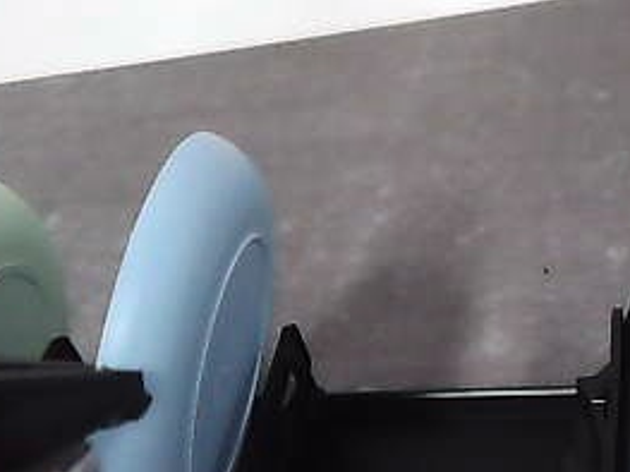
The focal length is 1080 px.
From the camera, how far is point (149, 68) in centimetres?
92.4

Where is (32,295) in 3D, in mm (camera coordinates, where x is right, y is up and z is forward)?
(-139, -30, 540)

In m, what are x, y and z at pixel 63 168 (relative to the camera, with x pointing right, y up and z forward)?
(-0.193, 0.051, 0.844)

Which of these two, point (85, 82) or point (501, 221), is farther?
point (85, 82)

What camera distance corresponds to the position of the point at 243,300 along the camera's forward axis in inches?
16.41

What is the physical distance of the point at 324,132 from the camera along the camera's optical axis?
77.0 centimetres

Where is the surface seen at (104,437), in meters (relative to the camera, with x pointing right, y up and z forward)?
(-0.074, -0.071, 0.384)

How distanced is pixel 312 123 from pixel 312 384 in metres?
0.284

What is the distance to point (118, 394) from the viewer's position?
1.220 ft

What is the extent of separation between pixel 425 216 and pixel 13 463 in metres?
0.358

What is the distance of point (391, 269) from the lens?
64.4 cm

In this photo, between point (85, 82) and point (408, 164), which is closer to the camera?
point (408, 164)

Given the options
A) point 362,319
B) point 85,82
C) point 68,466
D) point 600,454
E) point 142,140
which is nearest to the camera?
point 68,466

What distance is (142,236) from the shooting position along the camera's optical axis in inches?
15.50

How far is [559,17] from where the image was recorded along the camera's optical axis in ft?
2.582

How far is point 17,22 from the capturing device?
94.3cm

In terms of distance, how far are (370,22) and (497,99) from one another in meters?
0.171

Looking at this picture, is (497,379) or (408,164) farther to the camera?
(408,164)

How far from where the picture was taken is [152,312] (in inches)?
15.03

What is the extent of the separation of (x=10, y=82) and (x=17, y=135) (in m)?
0.098

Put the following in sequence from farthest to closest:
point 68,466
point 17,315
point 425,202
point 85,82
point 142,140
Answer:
point 85,82 > point 142,140 > point 425,202 > point 17,315 > point 68,466

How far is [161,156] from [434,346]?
1.020ft

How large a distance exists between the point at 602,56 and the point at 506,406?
313 mm
